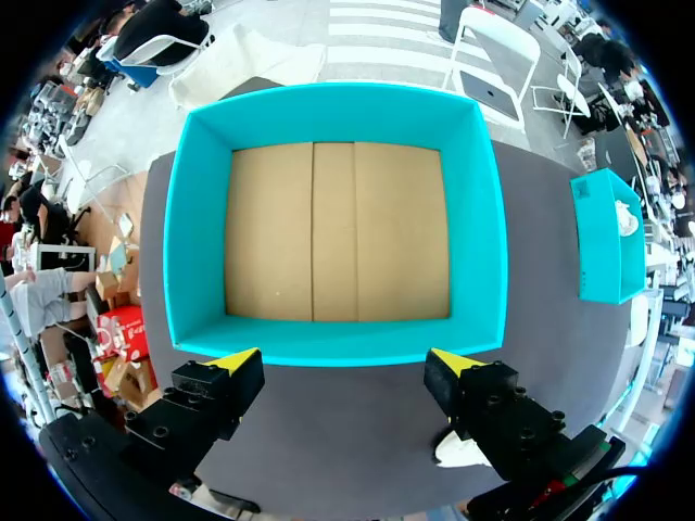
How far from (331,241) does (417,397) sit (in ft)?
0.995

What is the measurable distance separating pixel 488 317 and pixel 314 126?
34.0 cm

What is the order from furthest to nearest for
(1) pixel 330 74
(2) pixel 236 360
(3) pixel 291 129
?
(1) pixel 330 74 → (3) pixel 291 129 → (2) pixel 236 360

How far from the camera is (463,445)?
33.6 cm

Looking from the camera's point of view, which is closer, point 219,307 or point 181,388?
point 181,388

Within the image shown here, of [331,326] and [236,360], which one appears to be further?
[331,326]

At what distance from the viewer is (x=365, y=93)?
21.3 cm

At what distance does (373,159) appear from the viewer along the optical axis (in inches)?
13.03

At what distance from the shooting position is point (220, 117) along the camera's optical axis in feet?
0.745

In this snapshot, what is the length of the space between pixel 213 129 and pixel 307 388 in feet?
1.414

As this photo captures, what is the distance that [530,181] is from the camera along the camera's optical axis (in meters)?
0.341

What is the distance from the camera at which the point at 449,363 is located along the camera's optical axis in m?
0.088

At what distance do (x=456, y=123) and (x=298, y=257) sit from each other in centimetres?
30.3

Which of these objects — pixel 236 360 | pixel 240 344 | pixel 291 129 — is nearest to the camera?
pixel 236 360

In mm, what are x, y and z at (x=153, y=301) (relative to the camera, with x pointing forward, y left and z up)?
(336, 383, -71)

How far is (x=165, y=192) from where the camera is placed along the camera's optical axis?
337 millimetres

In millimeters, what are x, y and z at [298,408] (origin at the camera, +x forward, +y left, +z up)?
(339, 83, -249)

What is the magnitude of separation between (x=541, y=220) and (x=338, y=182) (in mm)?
417

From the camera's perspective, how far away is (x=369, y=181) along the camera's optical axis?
33.1 centimetres

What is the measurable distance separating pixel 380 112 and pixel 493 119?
2.922ft

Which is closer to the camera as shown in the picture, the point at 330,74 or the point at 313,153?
the point at 313,153

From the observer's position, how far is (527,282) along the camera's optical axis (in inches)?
13.43

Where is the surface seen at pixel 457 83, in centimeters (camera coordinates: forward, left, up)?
(71.6, -51.9, 84.8)
